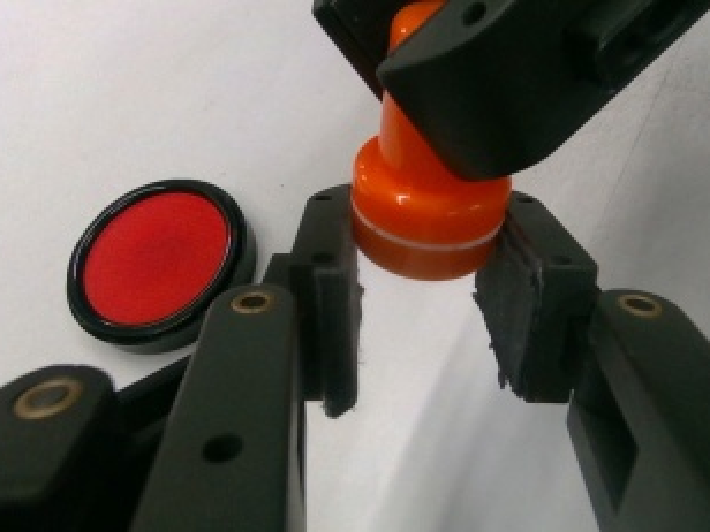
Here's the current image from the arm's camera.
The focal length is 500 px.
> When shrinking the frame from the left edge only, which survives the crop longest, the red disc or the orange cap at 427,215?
the orange cap
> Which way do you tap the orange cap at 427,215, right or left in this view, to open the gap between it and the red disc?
right
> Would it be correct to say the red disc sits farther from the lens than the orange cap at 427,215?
yes
